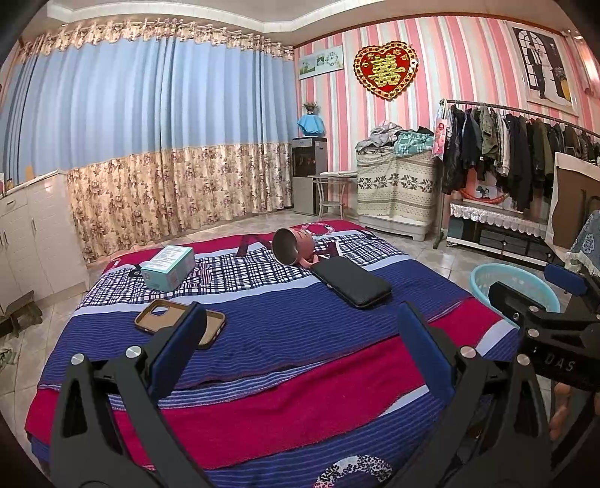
Could you check which is nearer to the camera, the point at (240, 140) or the point at (254, 314)? point at (254, 314)
Could you check which is nearer to the camera, the point at (109, 246) or the point at (376, 109)? point at (109, 246)
What distance is the point at (419, 219) from the camera at? Answer in meters. Digits only. 1.93
Please tell me the depth of the point at (394, 217) as seen from the camera. Answer in meters. Digits only. 2.07
